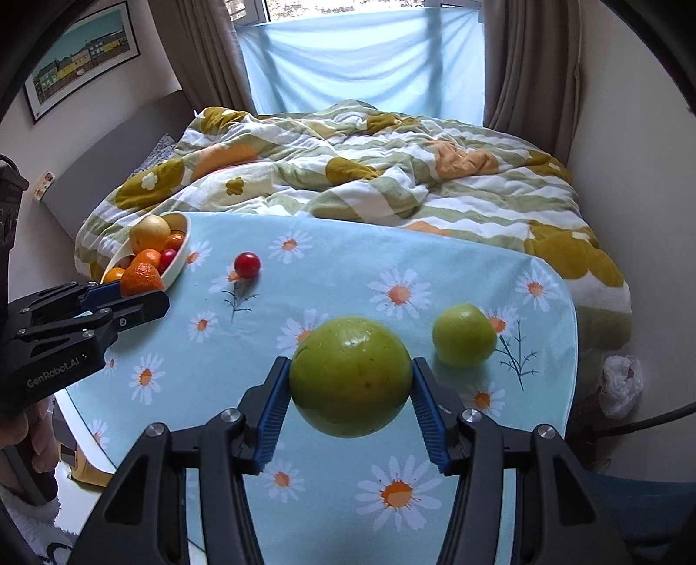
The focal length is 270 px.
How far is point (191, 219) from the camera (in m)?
0.398
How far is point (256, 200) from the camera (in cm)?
70.5
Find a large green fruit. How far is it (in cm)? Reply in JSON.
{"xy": [350, 376], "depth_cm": 9.4}
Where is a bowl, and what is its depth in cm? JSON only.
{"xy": [179, 265], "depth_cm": 29.8}
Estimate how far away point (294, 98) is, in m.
1.236
